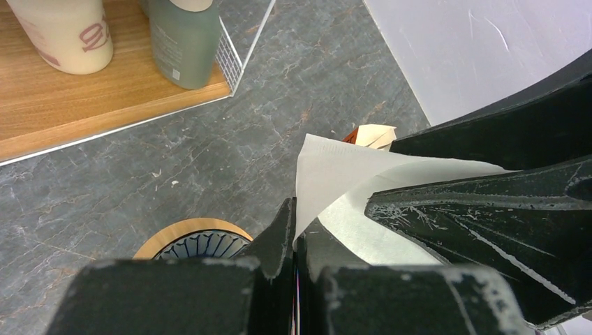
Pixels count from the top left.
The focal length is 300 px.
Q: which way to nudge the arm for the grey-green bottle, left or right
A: Left, that's it.
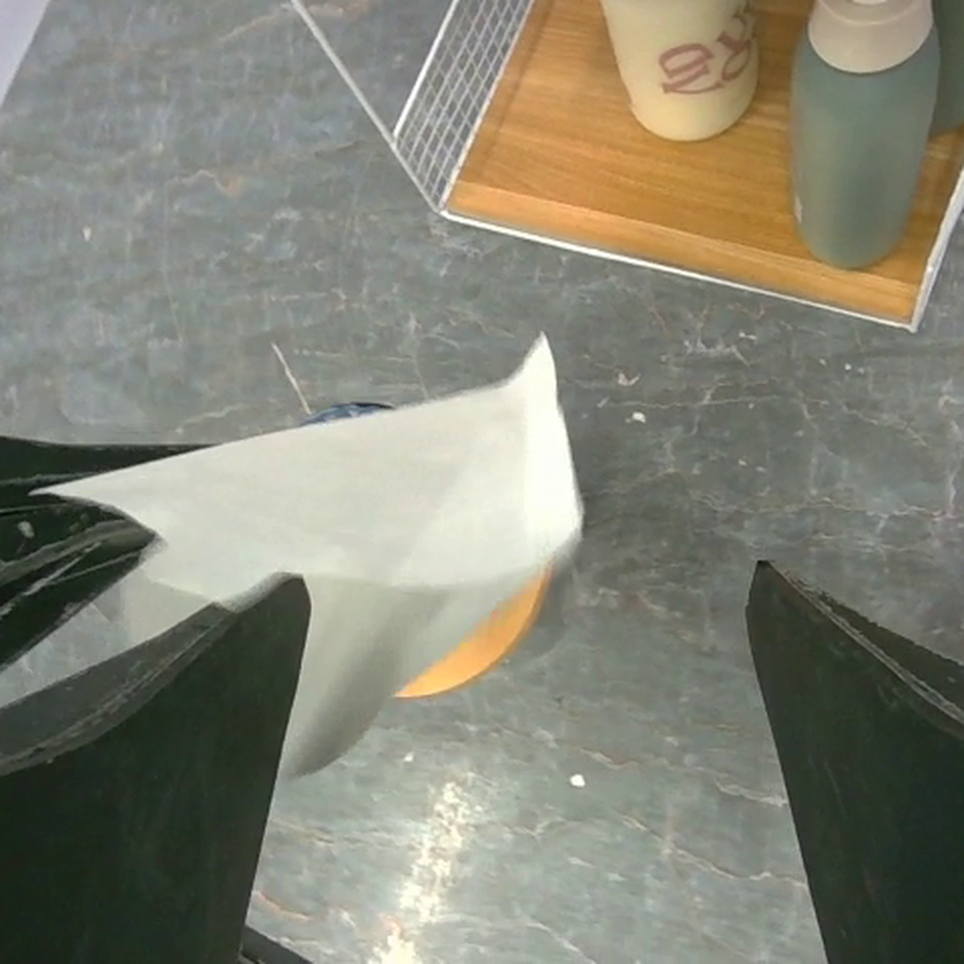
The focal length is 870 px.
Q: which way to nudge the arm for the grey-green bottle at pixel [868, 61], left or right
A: Right, that's it.
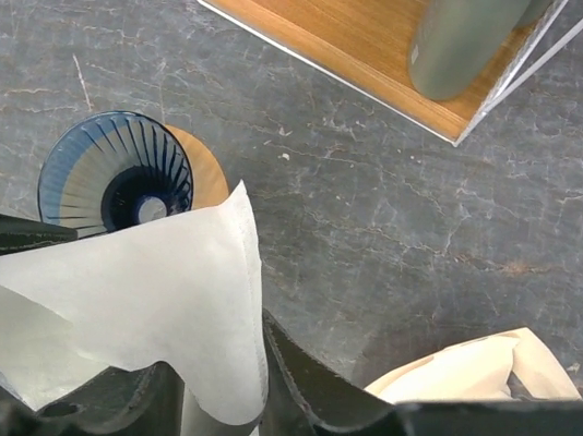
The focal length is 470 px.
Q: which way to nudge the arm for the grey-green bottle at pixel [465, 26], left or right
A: Right, that's it.
